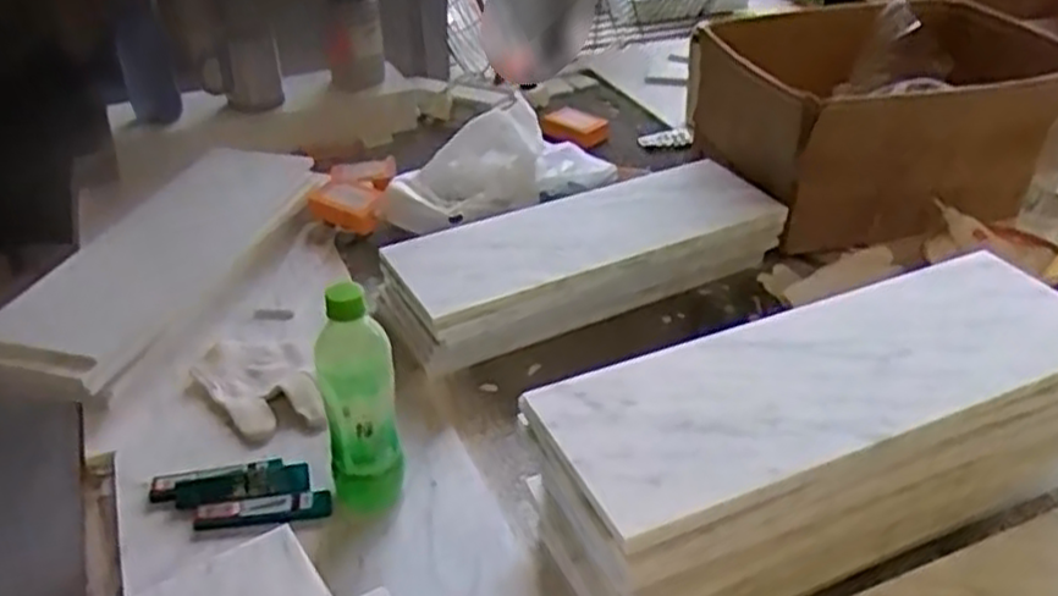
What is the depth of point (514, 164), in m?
1.151
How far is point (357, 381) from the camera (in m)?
0.709
